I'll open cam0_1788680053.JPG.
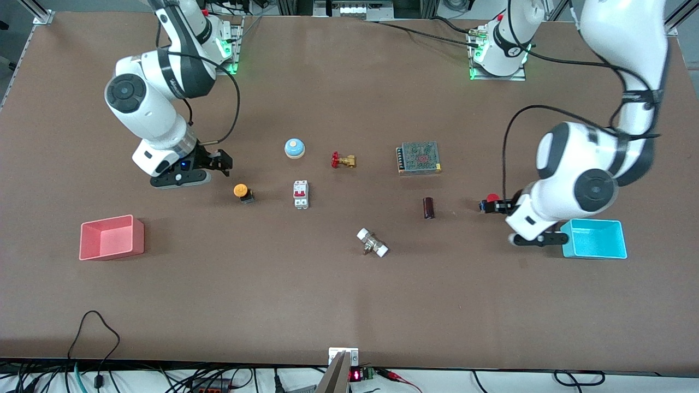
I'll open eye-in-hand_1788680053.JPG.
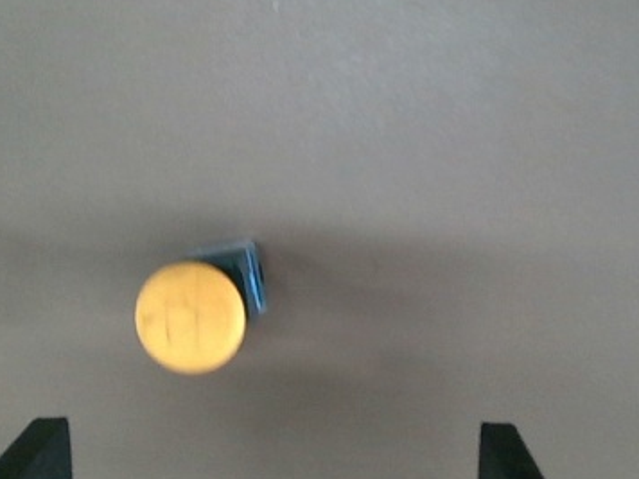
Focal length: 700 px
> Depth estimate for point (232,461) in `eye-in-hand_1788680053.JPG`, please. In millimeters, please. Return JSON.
{"estimate_mm": 338}
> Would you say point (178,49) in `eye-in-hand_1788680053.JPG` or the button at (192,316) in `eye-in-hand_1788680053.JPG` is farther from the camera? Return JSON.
{"estimate": "point (178,49) in `eye-in-hand_1788680053.JPG`"}
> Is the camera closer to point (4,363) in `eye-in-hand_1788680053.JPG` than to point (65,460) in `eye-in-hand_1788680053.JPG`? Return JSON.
{"estimate": false}
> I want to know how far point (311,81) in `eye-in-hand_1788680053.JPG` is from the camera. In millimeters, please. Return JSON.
{"estimate_mm": 310}
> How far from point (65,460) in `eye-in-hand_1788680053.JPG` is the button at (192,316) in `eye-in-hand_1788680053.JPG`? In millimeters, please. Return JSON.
{"estimate_mm": 103}
